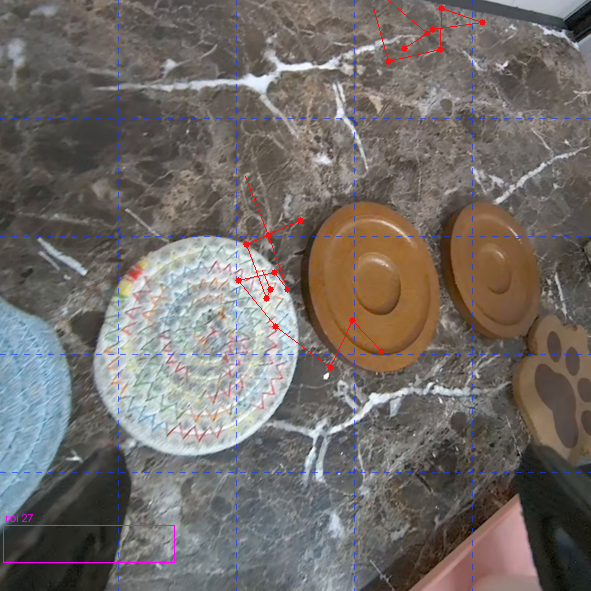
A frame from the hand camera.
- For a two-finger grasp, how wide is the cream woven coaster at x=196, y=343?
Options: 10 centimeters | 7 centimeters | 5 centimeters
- 10 centimeters
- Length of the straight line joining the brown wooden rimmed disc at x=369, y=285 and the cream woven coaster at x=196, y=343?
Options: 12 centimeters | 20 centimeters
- 12 centimeters
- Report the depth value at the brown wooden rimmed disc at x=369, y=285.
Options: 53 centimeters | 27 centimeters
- 27 centimeters
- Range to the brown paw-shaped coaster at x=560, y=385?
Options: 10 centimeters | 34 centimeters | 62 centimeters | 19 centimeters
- 34 centimeters
